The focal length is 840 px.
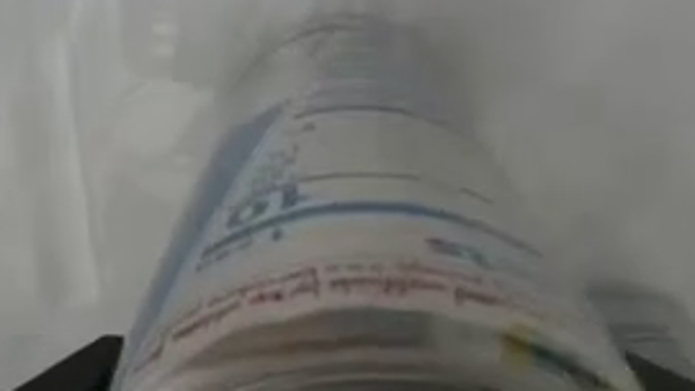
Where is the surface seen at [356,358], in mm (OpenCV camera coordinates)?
(0, 12, 61)

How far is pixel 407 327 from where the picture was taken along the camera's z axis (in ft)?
0.207

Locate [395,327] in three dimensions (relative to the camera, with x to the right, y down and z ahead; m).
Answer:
(0.003, 0.010, 0.063)

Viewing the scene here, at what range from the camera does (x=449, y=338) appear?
0.206ft

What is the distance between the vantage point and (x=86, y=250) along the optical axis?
0.650 ft

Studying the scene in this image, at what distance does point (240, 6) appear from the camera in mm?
179

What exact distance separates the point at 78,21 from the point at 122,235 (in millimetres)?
51

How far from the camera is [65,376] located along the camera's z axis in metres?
0.087

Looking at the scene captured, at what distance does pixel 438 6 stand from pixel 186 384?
135 mm

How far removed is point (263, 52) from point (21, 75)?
2.15 inches

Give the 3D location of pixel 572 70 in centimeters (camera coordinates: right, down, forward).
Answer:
(4.8, -2.7, 18.8)

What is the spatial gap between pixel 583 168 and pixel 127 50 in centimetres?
10.6

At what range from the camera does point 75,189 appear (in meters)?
0.192

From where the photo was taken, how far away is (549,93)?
19.0 cm

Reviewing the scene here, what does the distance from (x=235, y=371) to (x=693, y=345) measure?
0.181 metres

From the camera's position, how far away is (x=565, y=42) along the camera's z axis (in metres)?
0.186

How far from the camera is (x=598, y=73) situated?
7.43 inches
